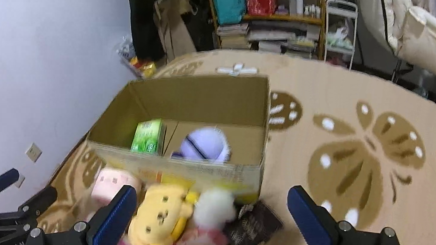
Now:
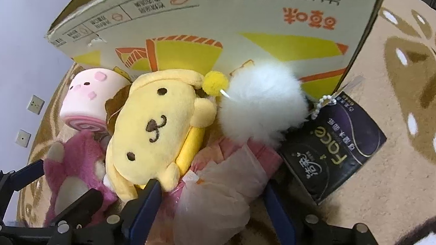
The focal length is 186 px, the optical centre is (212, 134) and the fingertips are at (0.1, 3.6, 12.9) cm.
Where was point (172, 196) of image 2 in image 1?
out of view
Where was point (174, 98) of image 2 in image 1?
[171, 203]
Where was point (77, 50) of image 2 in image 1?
[111, 159]
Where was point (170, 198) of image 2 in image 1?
out of view
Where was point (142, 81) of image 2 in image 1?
[154, 190]
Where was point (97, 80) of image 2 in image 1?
[122, 179]
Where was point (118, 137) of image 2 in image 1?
[140, 219]
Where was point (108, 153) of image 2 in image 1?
[131, 226]
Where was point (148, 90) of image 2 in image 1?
[157, 196]
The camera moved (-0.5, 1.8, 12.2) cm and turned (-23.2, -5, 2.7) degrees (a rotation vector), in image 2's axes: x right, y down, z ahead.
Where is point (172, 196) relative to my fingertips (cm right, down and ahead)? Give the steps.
Same point in image 1: out of view, so can't triangulate
Estimated depth ~ 11.1 cm
Right of the camera ~ -2.5 cm
Down from the camera ~ 3.9 cm
Offset = (right, down, depth) - fingertips = (-2.5, 3.9, 11.1) - (0.1, 3.6, 12.9) = (-2.6, 0.3, -1.8) cm
Is that point where the fingertips would close? maybe
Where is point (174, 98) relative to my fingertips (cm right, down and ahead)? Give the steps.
Same point in image 1: (171, 203)
Lens distortion: too large to triangulate
Estimated depth ~ 11.1 cm
Right of the camera = (x - centre x) * depth / focal length = (174 - 212) * 11.1 / 186 = -2.3 cm
Down from the camera = (y - centre y) * depth / focal length = (98 - 134) * 11.1 / 186 = -2.1 cm
Offset = (right, down, depth) - fingertips = (-2.3, -2.1, 11.1) - (0.1, 3.6, 12.9) = (-2.4, -5.7, -1.8) cm
Is that point where the fingertips would close? no
